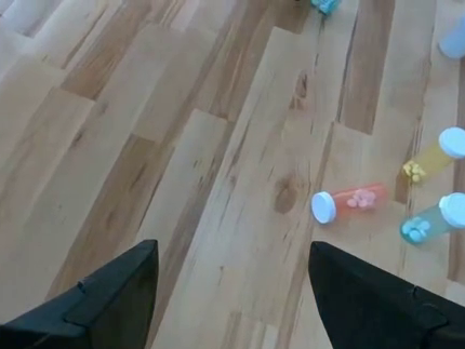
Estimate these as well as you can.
Question: In a 1x2 grid whose cells are indexed by decreasing x, which cell contains the white-capped bottle located at [457, 47], column 1 or column 0?
Answer: column 0

Question: From the camera's view, which of right or left makes the statement 'the pink bottle located at [361, 199] lies to the ___ of the white-capped bottle located at [457, 47]' true?
Answer: left

